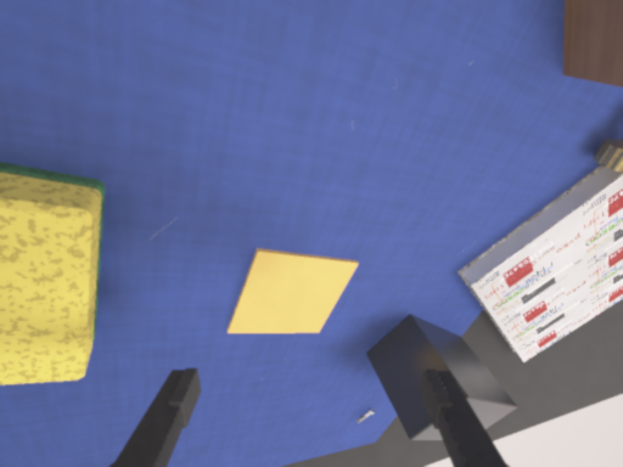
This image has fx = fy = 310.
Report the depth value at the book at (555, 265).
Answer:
Maybe 0.23 m.
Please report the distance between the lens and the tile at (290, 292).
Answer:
Close to 0.18 m.
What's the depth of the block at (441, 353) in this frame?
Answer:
Estimated at 0.21 m.
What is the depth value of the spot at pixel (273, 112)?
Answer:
Maybe 0.12 m.
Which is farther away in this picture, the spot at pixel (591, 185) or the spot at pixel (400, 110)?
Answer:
My answer is the spot at pixel (591, 185).
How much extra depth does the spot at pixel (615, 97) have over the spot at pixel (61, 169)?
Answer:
0.06 m more distance.
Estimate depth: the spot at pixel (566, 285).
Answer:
Maybe 0.26 m.
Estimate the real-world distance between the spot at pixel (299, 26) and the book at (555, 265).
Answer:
0.24 m
